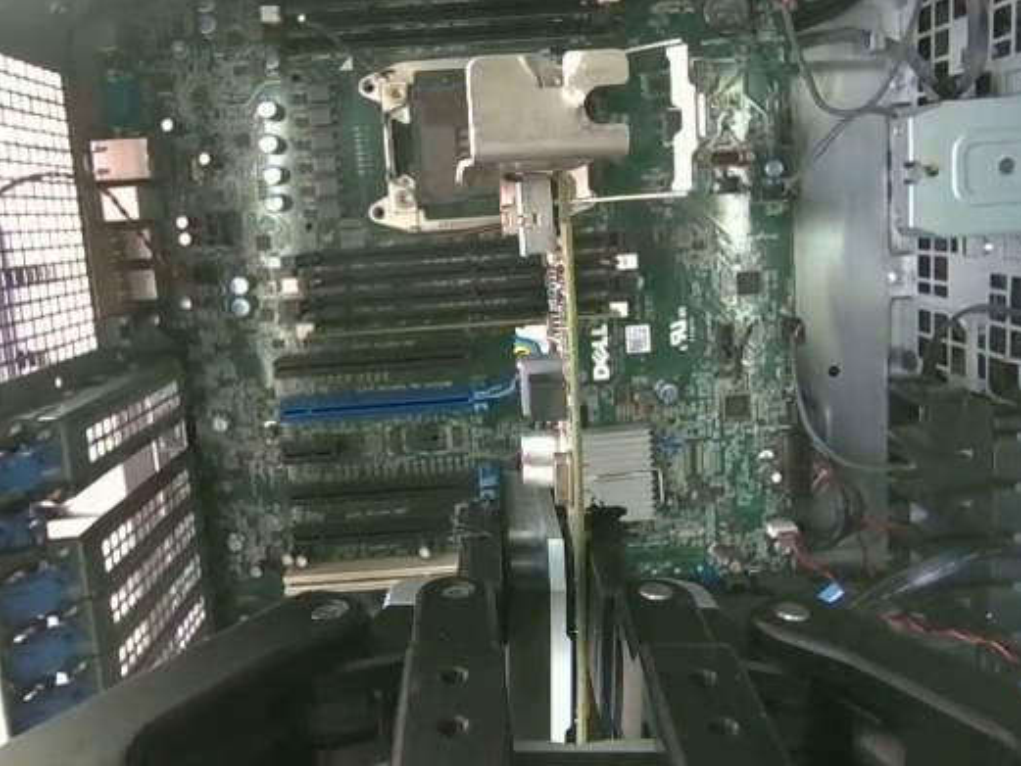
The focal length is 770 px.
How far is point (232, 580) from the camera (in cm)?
37.0
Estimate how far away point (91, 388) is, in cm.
29.1
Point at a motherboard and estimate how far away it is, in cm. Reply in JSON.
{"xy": [363, 326], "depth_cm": 34.9}
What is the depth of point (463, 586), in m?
0.109
